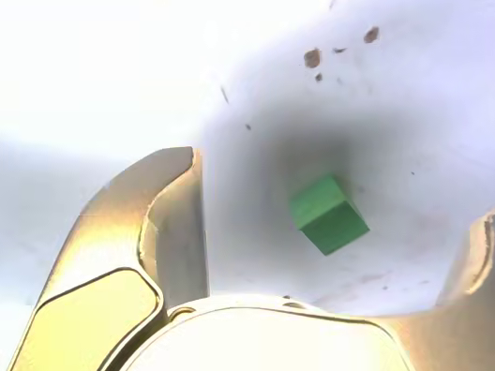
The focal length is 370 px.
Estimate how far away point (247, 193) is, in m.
0.305
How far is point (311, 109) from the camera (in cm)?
26.7
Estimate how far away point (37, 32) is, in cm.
24.1
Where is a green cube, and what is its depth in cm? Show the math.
Location: (323, 213)
Edge pixels: (308, 188), (343, 245)
Apparent span = sqrt((343 - 308)^2 + (245 - 188)^2) = 67 px
Real span: about 5.3 cm
Distance from the camera = focal length * real span / apparent span = 370 * 5.3 / 67 = 29.3 cm
